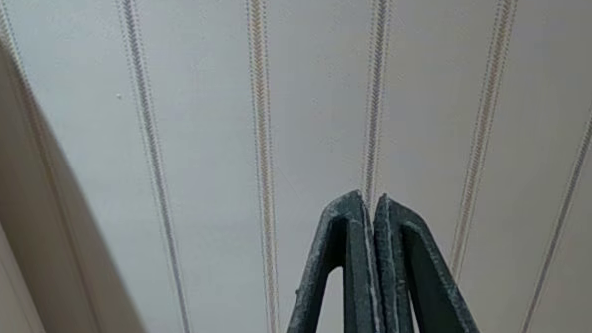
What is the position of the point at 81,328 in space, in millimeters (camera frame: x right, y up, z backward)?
(-313, -236, -934)

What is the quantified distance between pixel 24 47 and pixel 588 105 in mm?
563

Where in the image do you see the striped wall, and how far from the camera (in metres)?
[569, 80], 0.635 metres

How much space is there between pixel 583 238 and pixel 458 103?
0.789 feet

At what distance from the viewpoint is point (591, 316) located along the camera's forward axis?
2.683ft

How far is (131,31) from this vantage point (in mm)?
650

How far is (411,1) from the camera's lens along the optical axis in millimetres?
607

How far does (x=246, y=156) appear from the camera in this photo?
725 mm

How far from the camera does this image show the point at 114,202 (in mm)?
783

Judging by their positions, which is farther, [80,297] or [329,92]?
[80,297]

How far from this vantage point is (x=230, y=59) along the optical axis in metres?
0.66

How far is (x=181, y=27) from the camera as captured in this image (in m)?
0.64

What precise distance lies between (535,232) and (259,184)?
32.6 cm

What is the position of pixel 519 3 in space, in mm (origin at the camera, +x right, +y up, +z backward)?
(201, 145, -599)

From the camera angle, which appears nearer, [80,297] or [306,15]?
[306,15]

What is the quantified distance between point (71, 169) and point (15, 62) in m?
0.14

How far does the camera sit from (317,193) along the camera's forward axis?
2.459 ft
